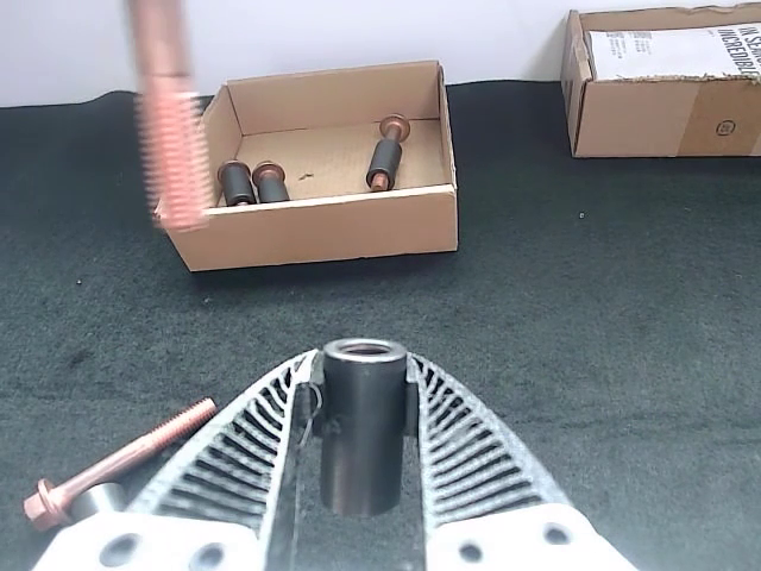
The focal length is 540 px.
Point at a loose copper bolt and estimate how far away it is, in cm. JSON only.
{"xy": [136, 449], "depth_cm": 22.7}
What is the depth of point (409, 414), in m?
0.12
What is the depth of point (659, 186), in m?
0.33
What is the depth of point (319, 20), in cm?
41.5
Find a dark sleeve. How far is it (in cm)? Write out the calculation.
Location: (363, 430)
Edges: (323, 427), (405, 428)
Size in pixels = √((405 − 323)² + (428 − 427)²) = 82 px
Actual size ≈ 1.8 cm
Depth = focal length × actual size / size in pixels = 540 × 1.8 / 82 = 11.9 cm
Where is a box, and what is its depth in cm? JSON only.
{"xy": [321, 232], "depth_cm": 28.5}
